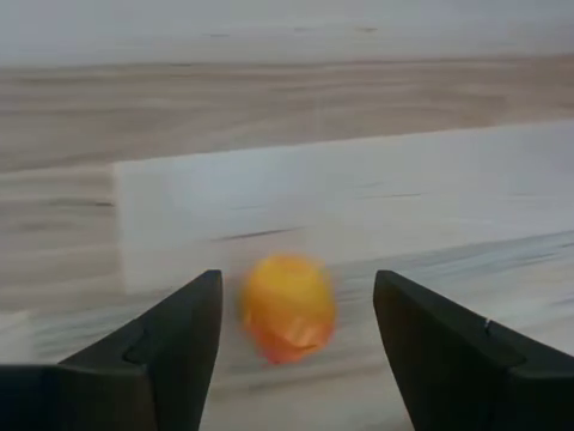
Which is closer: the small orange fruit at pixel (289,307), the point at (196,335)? point at (196,335)
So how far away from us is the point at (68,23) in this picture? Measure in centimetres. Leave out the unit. 13.1
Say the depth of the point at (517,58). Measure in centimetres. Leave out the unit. 16.0
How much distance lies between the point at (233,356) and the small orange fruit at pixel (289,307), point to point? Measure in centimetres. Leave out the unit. 3.0
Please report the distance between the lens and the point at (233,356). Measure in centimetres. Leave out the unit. 12.9
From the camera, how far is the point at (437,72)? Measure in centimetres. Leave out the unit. 15.3
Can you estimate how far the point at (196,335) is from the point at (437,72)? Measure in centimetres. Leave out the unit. 13.4
